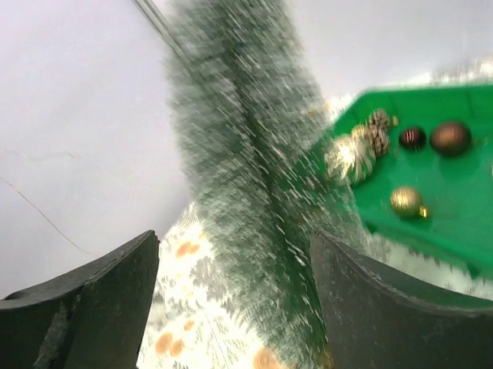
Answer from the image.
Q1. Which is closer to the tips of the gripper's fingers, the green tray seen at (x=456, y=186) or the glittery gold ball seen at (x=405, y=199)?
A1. glittery gold ball

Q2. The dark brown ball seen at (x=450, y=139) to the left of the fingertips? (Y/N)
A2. N

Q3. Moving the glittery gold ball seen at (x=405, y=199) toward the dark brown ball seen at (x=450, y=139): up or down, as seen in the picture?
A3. up

